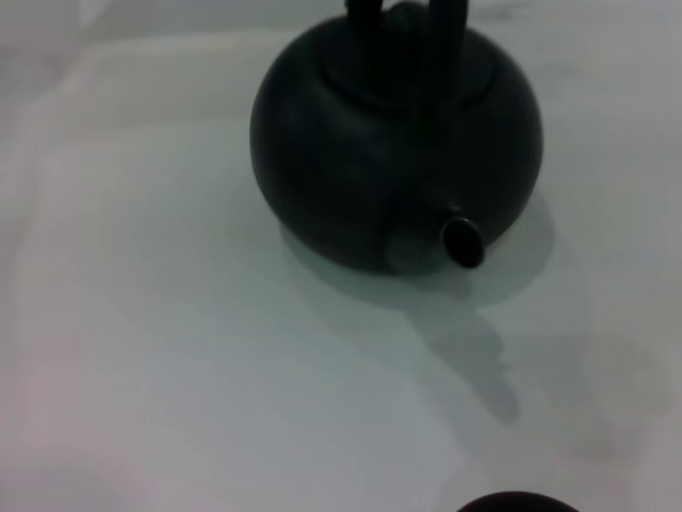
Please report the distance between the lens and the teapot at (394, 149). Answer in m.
Estimated at 0.251 meters.
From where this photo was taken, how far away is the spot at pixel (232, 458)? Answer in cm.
25.1 centimeters or so.
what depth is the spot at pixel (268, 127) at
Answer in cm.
Roughly 27.9 centimeters.
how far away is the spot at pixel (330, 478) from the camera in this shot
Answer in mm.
Somewhere near 248 millimeters.
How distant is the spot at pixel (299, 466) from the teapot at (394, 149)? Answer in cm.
Somewhere around 12.8 centimeters.
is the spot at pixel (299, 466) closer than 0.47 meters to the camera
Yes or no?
Yes.
